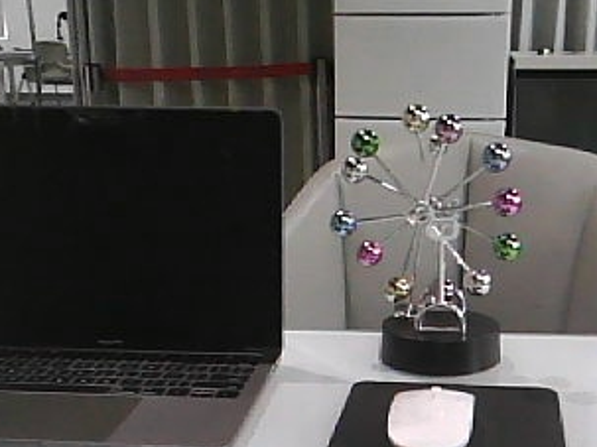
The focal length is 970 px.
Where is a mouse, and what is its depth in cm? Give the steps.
Location: (432, 422)
Edges: (387, 422), (471, 422)
Apparent size = 471 − 387 = 84 px
Actual size ≈ 5.7 cm
Distance = focal length × actual size / apparent size = 970 × 5.7 / 84 = 65.8 cm
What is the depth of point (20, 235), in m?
0.847
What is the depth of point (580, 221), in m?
1.034
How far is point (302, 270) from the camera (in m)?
1.014
